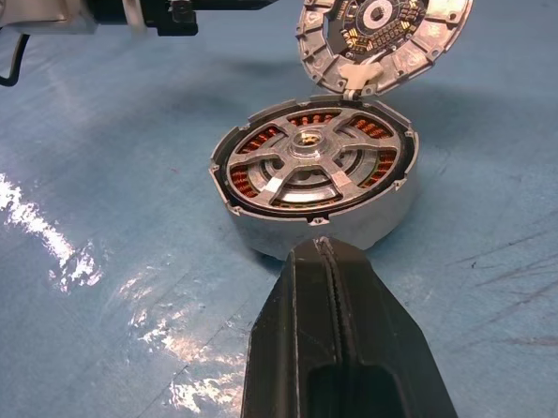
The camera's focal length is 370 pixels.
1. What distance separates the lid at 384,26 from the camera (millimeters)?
188 mm
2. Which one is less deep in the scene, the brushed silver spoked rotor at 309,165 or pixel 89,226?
the brushed silver spoked rotor at 309,165
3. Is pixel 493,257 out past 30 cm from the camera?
no
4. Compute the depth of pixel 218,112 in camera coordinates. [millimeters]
275 mm
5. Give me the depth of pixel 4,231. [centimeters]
22.9 cm
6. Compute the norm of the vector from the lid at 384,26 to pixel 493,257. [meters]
0.123 m
